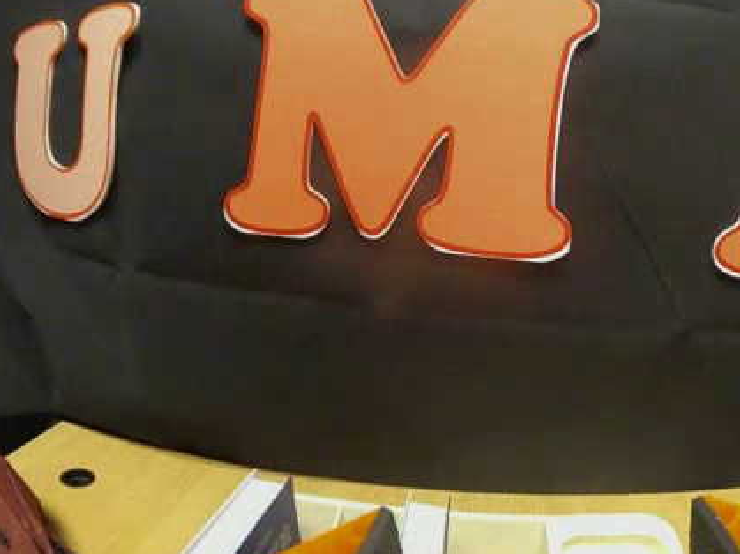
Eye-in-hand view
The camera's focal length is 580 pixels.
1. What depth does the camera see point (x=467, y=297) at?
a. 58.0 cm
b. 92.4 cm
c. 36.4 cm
a. 58.0 cm
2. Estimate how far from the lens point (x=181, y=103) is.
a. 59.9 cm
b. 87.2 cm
a. 59.9 cm
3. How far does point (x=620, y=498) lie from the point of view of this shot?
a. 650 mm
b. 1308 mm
a. 650 mm
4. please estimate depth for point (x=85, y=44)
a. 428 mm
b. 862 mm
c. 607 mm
c. 607 mm
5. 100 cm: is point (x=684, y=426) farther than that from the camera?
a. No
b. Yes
a. No
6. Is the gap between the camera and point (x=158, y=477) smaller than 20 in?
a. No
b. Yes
a. No
